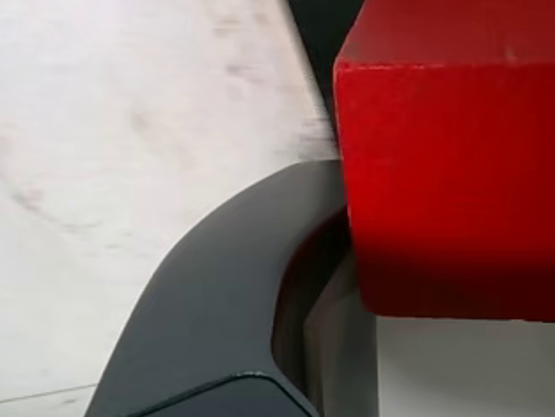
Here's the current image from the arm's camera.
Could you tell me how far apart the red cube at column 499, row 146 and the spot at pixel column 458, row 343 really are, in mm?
106 millimetres.
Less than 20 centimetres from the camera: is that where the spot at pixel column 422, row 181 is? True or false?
True.
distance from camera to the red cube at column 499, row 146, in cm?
8.5 centimetres.
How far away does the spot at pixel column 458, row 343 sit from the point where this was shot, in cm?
17.9 centimetres.
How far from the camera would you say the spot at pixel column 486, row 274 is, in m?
0.093 metres.
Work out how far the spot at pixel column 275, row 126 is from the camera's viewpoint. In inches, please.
6.0 inches.
